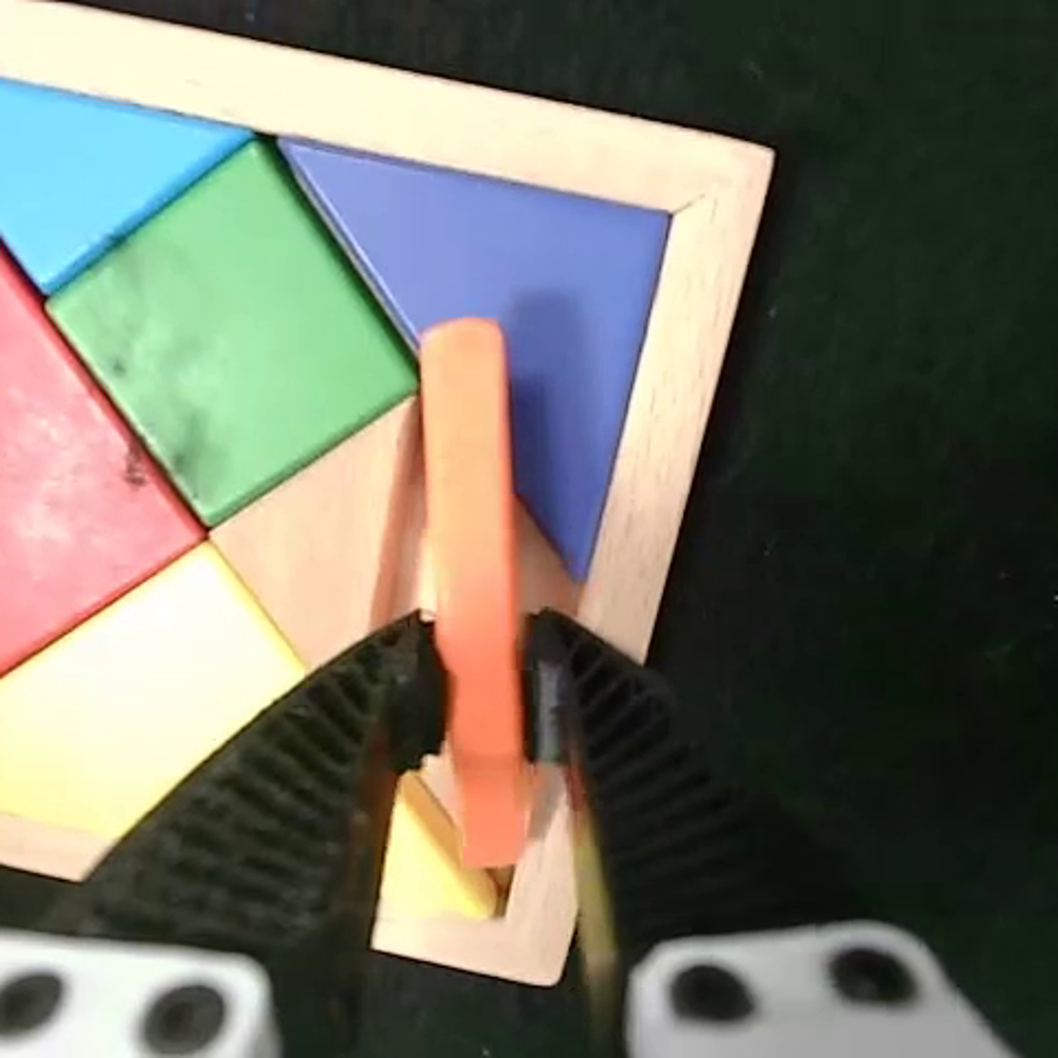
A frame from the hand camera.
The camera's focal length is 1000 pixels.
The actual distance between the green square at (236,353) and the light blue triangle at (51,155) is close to 3.4 cm.
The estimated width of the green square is 3.7 cm.
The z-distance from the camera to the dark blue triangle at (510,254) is 12.8 cm.
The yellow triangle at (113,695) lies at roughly 14.9 cm from the camera.
